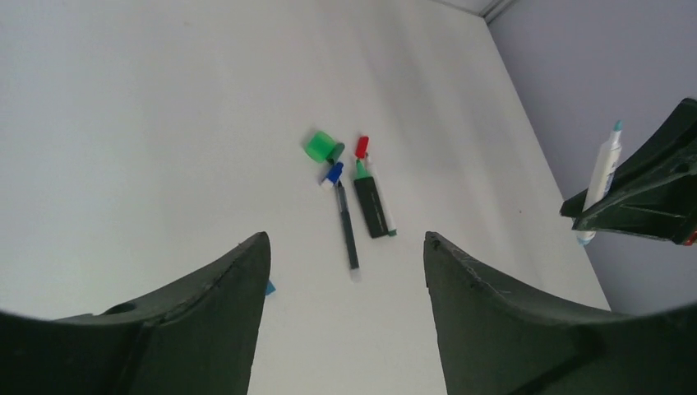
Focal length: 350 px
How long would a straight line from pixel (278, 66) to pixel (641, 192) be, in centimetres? Estimated: 38.9 centimetres.
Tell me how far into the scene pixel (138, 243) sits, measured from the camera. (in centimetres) I'd estimate 28.9 centimetres.
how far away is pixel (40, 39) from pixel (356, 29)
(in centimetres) My estimate is 38.5 centimetres.
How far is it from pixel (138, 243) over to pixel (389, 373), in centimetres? Looks like 27.0 centimetres.
